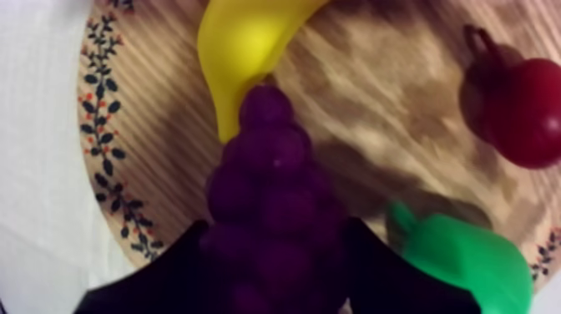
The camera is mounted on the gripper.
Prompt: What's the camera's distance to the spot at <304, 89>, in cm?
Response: 12.9

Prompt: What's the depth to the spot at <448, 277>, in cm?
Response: 11.3

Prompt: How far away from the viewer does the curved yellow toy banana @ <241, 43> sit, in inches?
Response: 3.9

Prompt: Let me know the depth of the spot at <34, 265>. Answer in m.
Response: 0.178

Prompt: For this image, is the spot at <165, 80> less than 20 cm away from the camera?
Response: Yep

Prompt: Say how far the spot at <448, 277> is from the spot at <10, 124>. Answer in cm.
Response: 24.5

